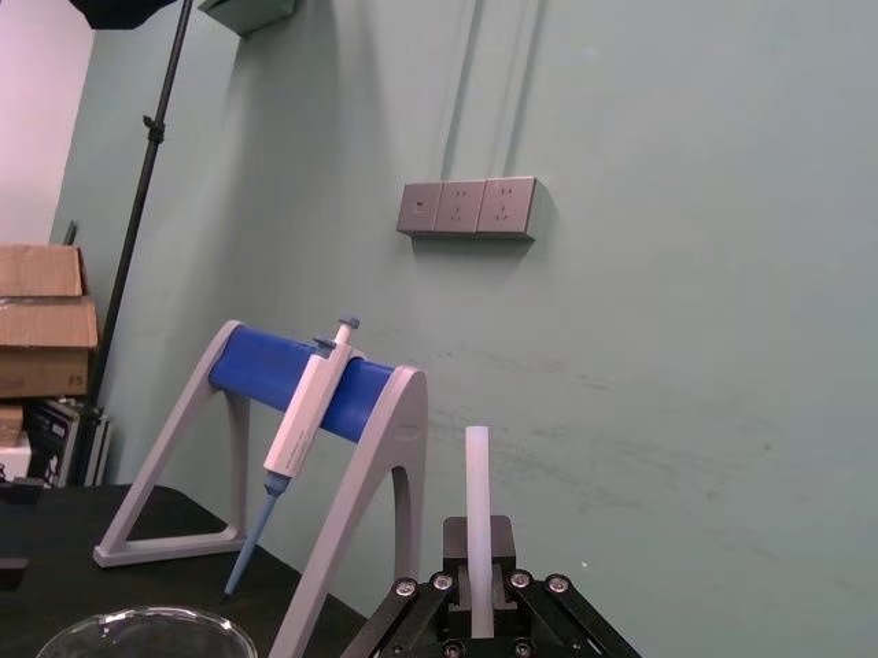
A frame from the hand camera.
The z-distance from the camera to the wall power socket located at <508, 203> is 81.2 cm.
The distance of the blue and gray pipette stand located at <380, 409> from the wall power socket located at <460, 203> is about 52.4 cm.
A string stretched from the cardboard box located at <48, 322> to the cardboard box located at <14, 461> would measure 40.8 cm.
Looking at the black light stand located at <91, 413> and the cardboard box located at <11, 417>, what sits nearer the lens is the black light stand.
